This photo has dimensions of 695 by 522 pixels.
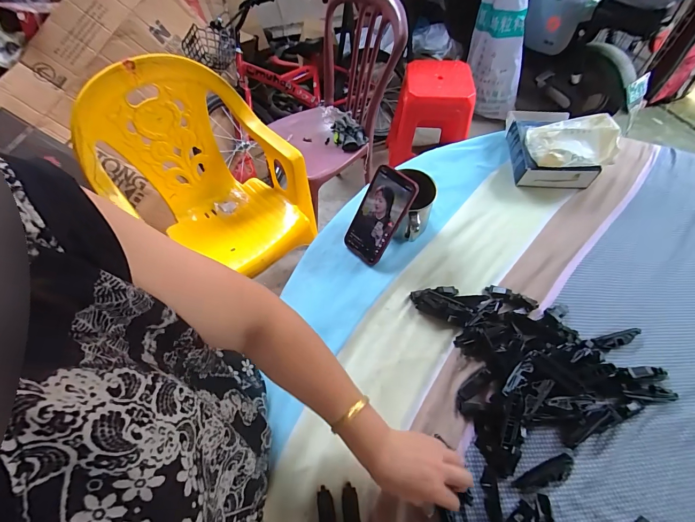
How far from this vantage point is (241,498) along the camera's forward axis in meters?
0.33

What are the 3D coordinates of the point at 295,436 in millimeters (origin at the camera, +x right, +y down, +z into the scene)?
(-71, 241, 467)

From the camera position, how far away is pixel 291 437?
18.35 inches

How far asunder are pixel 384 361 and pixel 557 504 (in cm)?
26.9

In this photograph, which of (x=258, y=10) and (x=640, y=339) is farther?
(x=258, y=10)

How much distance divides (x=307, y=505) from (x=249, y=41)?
2.56 meters

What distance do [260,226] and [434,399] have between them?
37.23 inches

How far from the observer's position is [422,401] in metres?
0.48

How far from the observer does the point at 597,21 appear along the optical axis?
5.875 feet

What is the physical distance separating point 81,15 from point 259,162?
955 mm

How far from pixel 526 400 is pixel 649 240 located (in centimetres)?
43.3

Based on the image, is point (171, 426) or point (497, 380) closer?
point (171, 426)

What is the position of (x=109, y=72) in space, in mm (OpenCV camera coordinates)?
(-701, -556, 1001)

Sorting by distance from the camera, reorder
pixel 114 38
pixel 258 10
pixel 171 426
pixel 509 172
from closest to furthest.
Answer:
pixel 171 426 → pixel 509 172 → pixel 114 38 → pixel 258 10

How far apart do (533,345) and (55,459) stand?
20.87 inches

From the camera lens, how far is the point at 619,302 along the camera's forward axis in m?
0.57

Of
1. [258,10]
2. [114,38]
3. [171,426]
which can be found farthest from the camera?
[258,10]

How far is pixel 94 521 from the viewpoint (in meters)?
0.18

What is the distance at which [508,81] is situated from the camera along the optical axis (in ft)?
6.80

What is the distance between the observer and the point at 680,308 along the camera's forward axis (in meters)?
0.56

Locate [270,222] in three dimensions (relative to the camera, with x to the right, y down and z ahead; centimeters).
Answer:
(-28.4, -14.0, 124.8)

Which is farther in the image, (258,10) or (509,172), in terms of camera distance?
(258,10)

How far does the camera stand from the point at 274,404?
0.48 m
